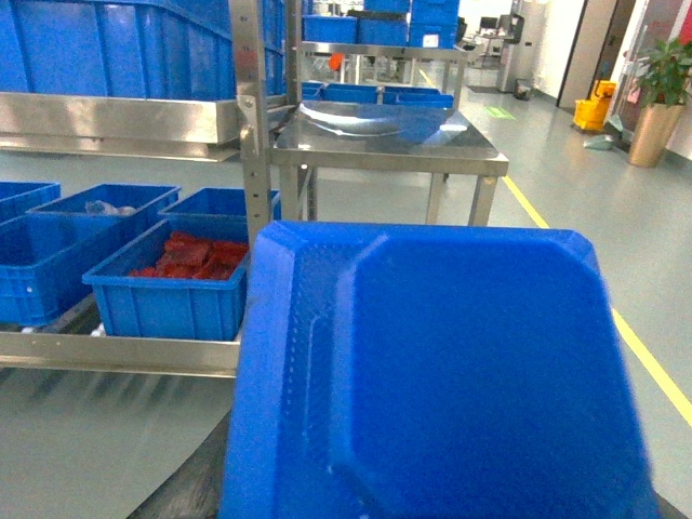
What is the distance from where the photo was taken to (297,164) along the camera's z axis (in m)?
1.00

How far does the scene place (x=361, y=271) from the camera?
0.227 ft

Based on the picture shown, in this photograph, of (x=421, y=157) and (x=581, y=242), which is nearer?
(x=581, y=242)

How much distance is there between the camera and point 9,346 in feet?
3.42

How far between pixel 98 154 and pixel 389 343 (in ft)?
2.90

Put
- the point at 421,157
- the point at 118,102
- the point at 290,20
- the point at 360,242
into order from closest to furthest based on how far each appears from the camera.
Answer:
1. the point at 360,242
2. the point at 118,102
3. the point at 421,157
4. the point at 290,20

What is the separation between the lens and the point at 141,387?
1396 millimetres

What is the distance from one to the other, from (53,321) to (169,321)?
315mm

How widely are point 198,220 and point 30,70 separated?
69.8 cm

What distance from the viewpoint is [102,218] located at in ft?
4.57

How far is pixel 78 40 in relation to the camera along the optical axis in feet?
2.35

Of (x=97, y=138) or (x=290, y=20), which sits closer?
(x=97, y=138)

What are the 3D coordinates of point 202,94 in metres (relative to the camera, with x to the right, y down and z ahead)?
(-0.328, -0.378, 0.931)

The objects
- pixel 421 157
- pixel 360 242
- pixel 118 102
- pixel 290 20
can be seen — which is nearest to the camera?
pixel 360 242

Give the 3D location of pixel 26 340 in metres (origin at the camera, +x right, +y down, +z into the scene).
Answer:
(-0.784, 0.165, 1.035)

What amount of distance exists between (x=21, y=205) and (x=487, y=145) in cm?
163.5

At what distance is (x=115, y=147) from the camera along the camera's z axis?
30.68 inches

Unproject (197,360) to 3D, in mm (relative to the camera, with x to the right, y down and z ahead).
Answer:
(-387, 219, 1064)

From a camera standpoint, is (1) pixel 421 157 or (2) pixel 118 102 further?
(1) pixel 421 157

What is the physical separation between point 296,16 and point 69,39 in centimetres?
80.6

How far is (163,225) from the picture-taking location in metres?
1.38

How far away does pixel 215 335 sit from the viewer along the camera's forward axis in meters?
1.06

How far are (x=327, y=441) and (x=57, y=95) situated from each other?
0.90 meters
